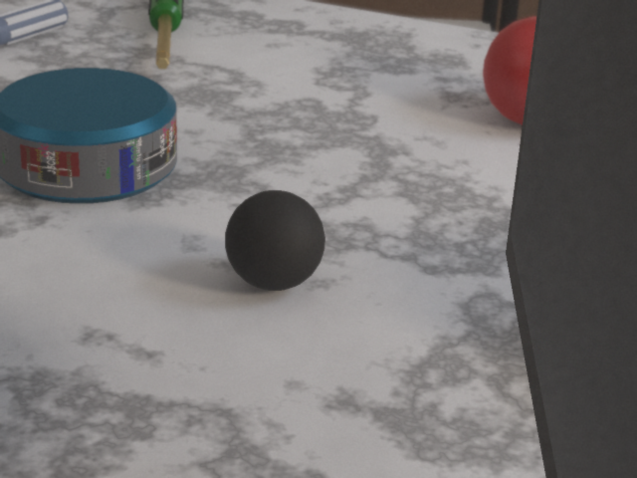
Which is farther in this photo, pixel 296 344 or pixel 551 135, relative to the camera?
pixel 296 344

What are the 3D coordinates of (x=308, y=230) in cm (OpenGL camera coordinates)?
(-0.4, 0.3, -48.7)

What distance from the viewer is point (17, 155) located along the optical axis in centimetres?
55.7

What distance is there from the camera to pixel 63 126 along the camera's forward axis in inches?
21.72

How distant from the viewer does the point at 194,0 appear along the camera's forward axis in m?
0.824

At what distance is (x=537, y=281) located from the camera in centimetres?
31.1

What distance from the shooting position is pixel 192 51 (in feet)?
2.431

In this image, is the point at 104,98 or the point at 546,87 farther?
the point at 104,98

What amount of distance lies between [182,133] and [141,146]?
0.078m

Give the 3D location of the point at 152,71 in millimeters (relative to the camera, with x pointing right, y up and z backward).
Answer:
(-93, 94, -710)

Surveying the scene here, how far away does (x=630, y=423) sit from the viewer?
8.15 inches

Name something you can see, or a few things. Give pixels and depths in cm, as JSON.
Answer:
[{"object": "can", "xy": [87, 134], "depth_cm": 54.8}]

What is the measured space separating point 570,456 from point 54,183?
0.350 metres

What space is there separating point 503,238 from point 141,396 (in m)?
0.191

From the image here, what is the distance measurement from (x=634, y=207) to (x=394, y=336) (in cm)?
27.2

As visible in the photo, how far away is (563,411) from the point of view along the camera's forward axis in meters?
0.266

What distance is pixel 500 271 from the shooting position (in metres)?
0.528

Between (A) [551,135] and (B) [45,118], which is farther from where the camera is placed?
(B) [45,118]
